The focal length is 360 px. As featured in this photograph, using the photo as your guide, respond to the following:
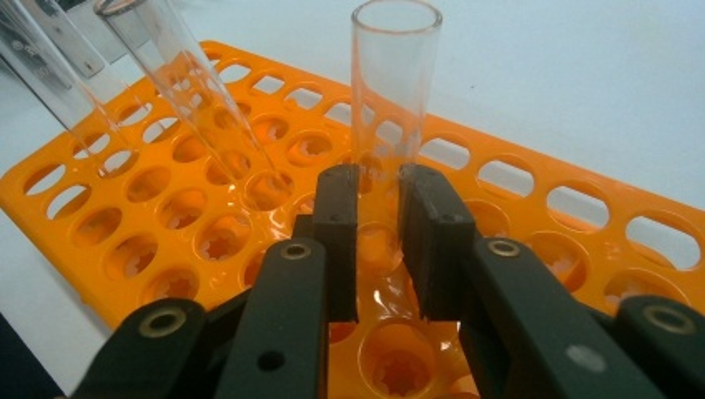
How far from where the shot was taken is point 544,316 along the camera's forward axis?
0.185 ft

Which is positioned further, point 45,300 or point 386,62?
point 45,300

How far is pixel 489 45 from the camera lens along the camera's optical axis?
0.242m

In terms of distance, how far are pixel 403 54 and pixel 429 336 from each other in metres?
0.064

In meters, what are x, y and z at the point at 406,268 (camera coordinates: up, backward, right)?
(-0.018, -0.095, 0.014)

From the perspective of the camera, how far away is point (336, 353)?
3.46 inches

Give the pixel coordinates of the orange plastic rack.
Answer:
[584,218]

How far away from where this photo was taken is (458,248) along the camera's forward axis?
0.078m

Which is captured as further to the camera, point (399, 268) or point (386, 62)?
point (399, 268)

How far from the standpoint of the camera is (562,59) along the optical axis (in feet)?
0.737

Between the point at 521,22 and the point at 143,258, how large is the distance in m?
0.273

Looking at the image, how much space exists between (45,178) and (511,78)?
0.250m

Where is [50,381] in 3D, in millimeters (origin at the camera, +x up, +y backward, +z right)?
(-74, -147, -123)

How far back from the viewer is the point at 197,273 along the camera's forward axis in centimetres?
11.3

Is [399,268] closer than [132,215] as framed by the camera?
Yes

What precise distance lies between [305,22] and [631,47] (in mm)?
227

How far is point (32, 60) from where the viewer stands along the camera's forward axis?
0.372ft

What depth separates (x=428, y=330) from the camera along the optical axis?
8.7 cm
